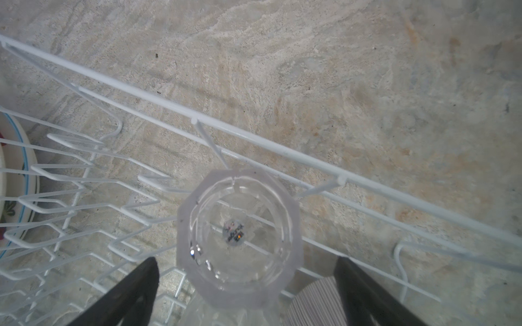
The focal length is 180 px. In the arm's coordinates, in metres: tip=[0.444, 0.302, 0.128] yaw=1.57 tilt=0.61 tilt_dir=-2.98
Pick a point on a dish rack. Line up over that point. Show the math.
Dish rack: at (39, 300)
Going straight down, the gripper lands at: (255, 226)
Gap right in the image ~ -0.266 m
Gap up in the image ~ -0.089 m
Image right, in the arm's axes = (cos(yaw), sin(yaw)) = (cos(1.57), sin(1.57)) = (0.001, 1.000)
Image up, in the arm's axes = (-sin(yaw), cos(yaw)) = (-1.000, 0.001)
Move = gap right * image right + gap up * image up = -0.266 * (0.001, 1.000) + (-0.089) * (-1.000, 0.001) = (0.089, -0.266) m
New position = tip + move = (0.444, 0.302) + (0.089, -0.266) = (0.533, 0.036) m
Length of the move = sqrt(0.089**2 + (-0.266)**2) = 0.280 m
Lined up to begin with (within 0.02 m)? 0.280 >= 0.02, so no
